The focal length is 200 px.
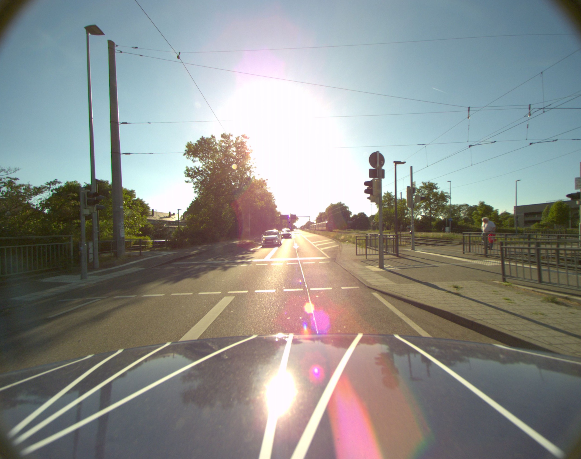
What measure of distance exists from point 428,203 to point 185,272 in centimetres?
5009

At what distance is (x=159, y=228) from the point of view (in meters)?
39.8

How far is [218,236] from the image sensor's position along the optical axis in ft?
80.5

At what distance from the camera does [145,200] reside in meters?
39.9

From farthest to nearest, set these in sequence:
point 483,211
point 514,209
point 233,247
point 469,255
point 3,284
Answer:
point 483,211 > point 514,209 > point 233,247 > point 469,255 > point 3,284

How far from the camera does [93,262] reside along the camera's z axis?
28.9 ft

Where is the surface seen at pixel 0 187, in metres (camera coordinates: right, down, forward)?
(-11.30, -1.71, 7.93)

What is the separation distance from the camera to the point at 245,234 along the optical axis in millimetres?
42449

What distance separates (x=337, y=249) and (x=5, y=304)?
1414 centimetres

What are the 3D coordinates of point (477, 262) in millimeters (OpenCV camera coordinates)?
(7020, 1150, 7696)

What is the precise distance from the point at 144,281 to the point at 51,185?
574cm

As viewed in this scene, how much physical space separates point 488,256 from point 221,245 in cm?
1892

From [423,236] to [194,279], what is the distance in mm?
23210

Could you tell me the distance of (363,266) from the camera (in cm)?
805

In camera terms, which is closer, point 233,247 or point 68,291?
point 68,291

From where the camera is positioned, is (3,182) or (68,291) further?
(3,182)

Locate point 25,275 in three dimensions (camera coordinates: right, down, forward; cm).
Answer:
(-904, 147, 694)

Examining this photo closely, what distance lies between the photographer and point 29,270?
7.01m

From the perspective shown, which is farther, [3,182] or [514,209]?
[514,209]

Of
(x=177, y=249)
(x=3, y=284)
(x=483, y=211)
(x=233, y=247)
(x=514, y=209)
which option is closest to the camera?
(x=3, y=284)

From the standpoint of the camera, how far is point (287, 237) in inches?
1317

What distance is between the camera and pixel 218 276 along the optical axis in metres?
7.67

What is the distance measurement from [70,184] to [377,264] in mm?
45938
